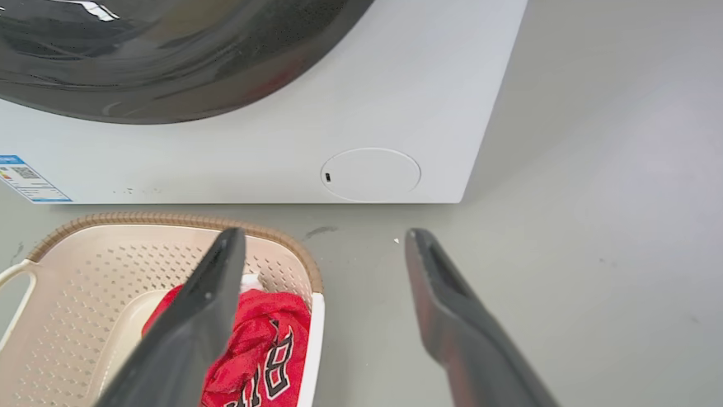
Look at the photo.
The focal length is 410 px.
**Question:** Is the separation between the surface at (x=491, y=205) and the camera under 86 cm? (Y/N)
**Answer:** Y

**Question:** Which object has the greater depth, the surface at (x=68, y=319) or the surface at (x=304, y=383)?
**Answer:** the surface at (x=68, y=319)

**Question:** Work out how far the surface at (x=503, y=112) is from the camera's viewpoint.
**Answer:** 64.7 cm

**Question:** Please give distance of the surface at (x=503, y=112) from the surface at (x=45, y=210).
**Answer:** 73.2 cm

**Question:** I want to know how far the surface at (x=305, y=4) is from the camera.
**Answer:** 25.5 cm

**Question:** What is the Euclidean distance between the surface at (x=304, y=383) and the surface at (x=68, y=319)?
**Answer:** 30.5 cm

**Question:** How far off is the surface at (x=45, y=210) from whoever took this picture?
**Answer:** 59.0 cm

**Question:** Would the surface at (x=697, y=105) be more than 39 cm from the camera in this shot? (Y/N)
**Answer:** Y

